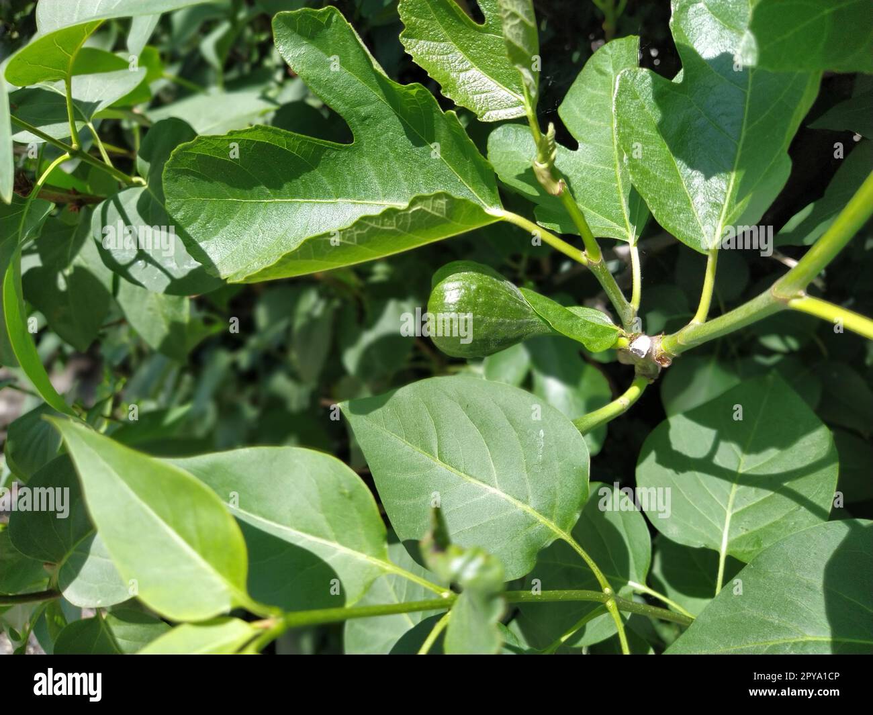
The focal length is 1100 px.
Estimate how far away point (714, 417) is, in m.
0.354
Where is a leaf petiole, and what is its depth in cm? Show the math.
Position in the image: (78, 153)
Edge pixels: (9, 118), (144, 184)
Apparent size = √((144 - 9)² + (184 - 118)²) = 150 px
Real size ≈ 5.0 cm
Depth = focal length · real size / apparent size = 1100 · 5.0 / 150 = 36.7 cm
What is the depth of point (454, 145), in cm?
31.8
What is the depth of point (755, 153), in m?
0.310
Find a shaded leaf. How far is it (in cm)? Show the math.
Position in the image: (332, 174)
Edge pixels: (169, 209), (468, 138)
Apparent size = √((468 - 169)² + (209 - 138)²) = 307 px
Real size ≈ 8.8 cm
Depth = focal length · real size / apparent size = 1100 · 8.8 / 307 = 31.5 cm
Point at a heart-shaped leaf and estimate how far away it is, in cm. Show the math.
Position in the image: (475, 464)
Edge pixels: (340, 407), (581, 505)
Apparent size = √((581 - 340)² + (505 - 407)²) = 260 px
Real size ≈ 7.5 cm
Depth = focal length · real size / apparent size = 1100 · 7.5 / 260 = 31.7 cm
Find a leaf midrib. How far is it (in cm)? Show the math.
Position in the image: (483, 485)
Edge pixels: (367, 420), (572, 537)
Apparent size = √((572 - 367)² + (537 - 420)²) = 236 px
Real size ≈ 6.8 cm
Depth = focal length · real size / apparent size = 1100 · 6.8 / 236 = 31.7 cm
